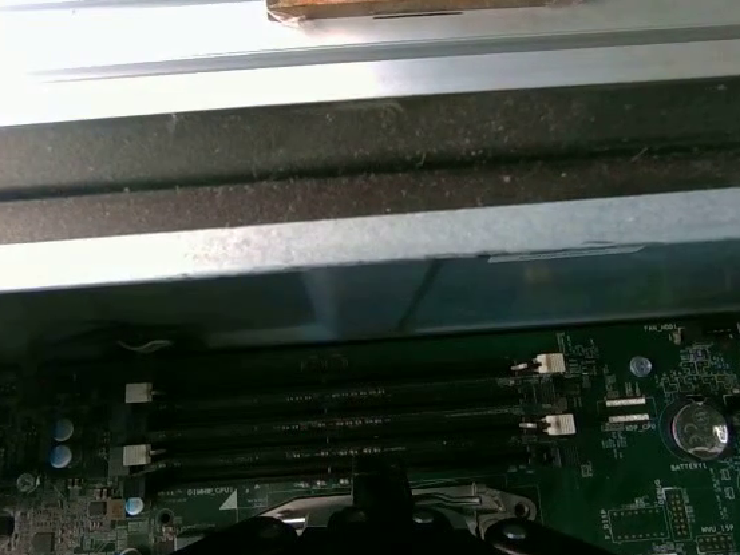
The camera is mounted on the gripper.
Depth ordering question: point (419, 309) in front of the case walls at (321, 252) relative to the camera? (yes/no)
No
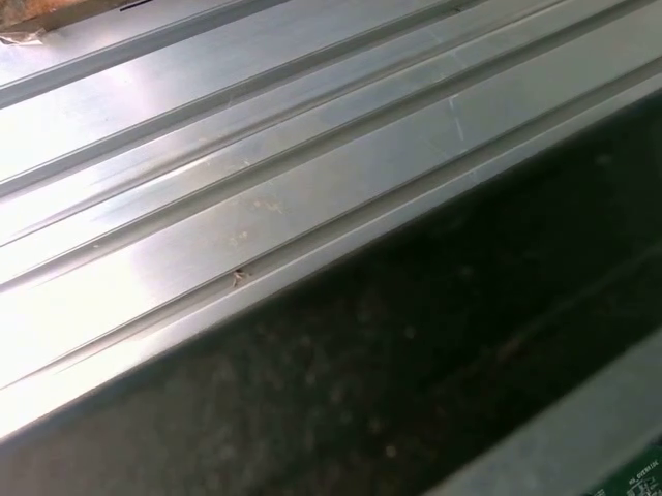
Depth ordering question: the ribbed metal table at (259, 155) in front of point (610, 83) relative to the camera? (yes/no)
Yes
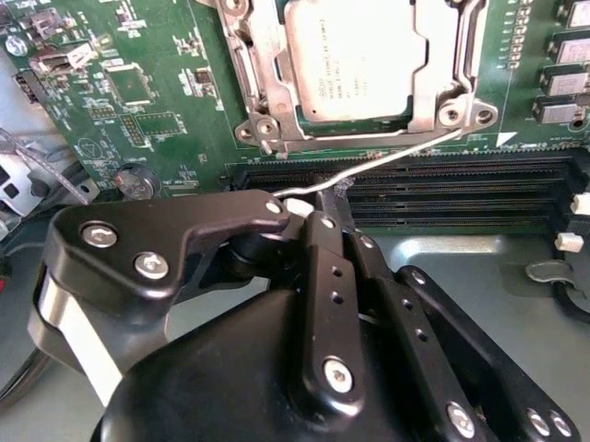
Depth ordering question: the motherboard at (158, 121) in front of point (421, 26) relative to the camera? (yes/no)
No
